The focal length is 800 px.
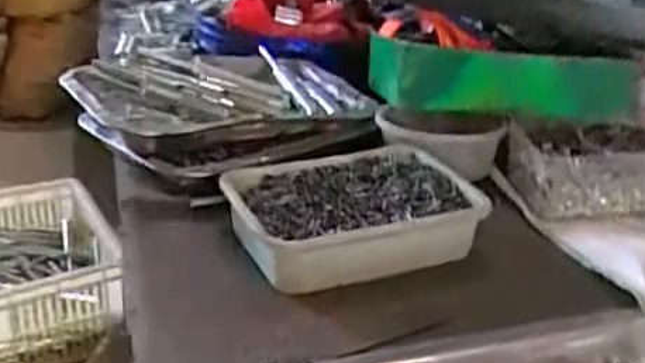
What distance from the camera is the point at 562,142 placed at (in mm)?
697

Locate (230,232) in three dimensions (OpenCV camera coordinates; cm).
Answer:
(-7.0, 3.9, 60.7)

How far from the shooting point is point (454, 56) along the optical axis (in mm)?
707

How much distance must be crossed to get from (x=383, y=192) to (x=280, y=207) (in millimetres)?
86

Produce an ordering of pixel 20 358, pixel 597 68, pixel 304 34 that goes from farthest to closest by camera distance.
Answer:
1. pixel 20 358
2. pixel 304 34
3. pixel 597 68

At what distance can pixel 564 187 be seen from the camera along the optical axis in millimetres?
631

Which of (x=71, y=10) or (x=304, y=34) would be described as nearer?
(x=304, y=34)

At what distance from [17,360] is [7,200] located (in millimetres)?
290

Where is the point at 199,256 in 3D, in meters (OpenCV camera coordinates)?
(-0.089, 0.054, 0.582)

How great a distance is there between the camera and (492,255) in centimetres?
75.4

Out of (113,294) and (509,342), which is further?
(113,294)

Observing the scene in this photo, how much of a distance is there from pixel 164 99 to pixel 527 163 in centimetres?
32.2

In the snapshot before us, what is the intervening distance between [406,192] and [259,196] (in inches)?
4.36

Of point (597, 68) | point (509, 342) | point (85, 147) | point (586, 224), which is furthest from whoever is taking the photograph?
point (85, 147)

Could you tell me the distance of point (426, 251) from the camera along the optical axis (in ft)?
1.849

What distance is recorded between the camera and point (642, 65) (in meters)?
0.700

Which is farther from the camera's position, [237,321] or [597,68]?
[597,68]

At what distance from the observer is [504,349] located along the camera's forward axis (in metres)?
0.443

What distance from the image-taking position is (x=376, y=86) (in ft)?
2.467

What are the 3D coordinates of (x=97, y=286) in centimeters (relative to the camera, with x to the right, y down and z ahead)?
(-31.1, 14.5, 111.7)

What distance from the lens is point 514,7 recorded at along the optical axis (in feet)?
2.723

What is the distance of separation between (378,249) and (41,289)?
693mm

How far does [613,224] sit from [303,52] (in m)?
0.383
